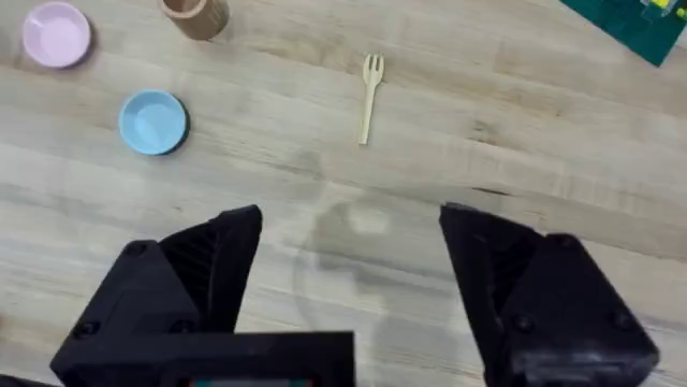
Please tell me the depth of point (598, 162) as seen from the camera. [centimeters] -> Point (598, 162) is at a depth of 50.0 centimeters.
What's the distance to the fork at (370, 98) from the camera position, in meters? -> The camera sees the fork at (370, 98) at a depth of 0.488 meters.
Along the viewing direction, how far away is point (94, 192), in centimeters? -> Looking through the camera, point (94, 192) is about 47.8 centimeters away.
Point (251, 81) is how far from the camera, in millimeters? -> Seen from the camera, point (251, 81) lies at a depth of 488 millimeters.
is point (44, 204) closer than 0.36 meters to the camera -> No
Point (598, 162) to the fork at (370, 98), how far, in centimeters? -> Taking depth into account, point (598, 162) and the fork at (370, 98) are 30.2 centimeters apart.
